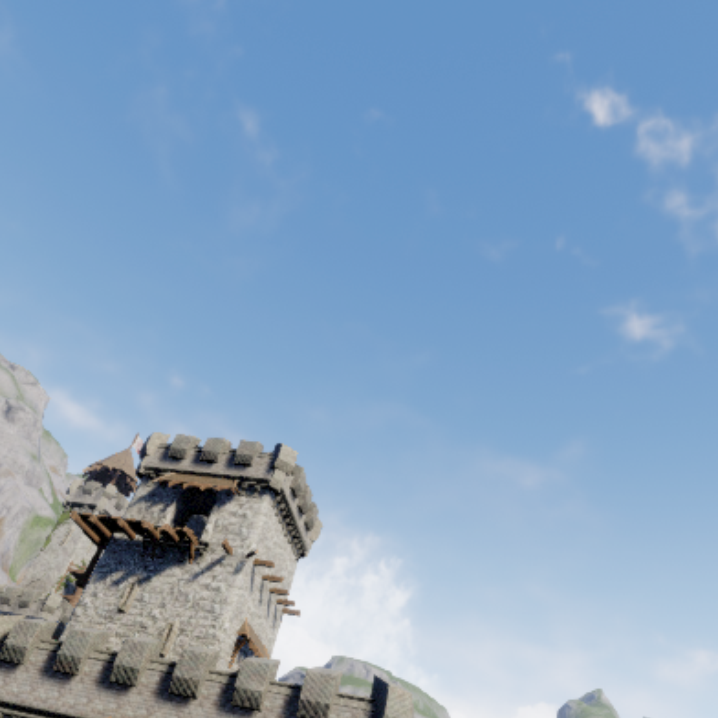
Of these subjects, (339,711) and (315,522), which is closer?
(339,711)

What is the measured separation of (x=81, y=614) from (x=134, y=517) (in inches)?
258

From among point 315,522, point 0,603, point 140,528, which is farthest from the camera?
point 0,603

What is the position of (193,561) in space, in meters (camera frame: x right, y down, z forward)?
(-10.46, 12.93, 37.15)

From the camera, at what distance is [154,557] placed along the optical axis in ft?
124

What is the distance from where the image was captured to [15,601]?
6600cm

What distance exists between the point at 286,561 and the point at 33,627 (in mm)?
18365

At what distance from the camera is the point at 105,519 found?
38.1 m

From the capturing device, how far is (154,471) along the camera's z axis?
4206 cm

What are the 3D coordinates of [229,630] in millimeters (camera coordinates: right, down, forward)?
(-7623, 16208, 34710)

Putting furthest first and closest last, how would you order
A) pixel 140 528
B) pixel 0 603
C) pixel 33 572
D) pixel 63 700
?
pixel 33 572, pixel 0 603, pixel 140 528, pixel 63 700

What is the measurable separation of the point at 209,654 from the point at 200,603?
8.73 metres

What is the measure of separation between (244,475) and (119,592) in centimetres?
1025

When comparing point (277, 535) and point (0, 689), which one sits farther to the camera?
point (277, 535)

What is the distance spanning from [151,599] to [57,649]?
24.9ft

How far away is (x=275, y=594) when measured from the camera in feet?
138

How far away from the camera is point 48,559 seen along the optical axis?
73.5 m

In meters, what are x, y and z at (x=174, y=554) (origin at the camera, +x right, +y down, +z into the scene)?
(-11.77, 12.63, 37.68)

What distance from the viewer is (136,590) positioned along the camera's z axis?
119 ft

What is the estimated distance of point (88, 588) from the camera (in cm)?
3680

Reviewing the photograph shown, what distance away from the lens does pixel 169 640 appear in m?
33.7

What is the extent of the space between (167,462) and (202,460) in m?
2.68

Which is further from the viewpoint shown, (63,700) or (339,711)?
(63,700)
